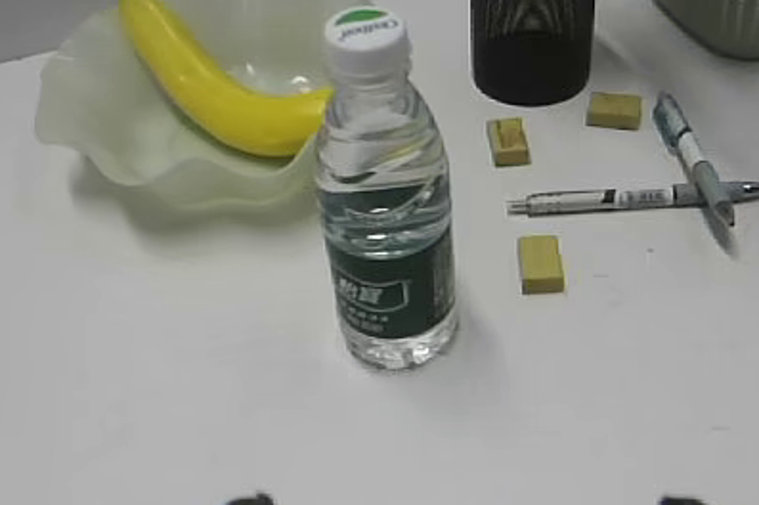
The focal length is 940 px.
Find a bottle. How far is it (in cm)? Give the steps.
Position in the image: (381, 213)
Opposite edges: (317, 193), (450, 179)
Span in the image = √((450 - 317)² + (193 - 179)²) = 134 px
Physical span ≈ 5.5 cm
Distance = focal length × physical span / span in the image = 940 × 5.5 / 134 = 38.6 cm
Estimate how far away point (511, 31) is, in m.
0.568
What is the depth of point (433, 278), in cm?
41.3
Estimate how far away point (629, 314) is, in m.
0.473
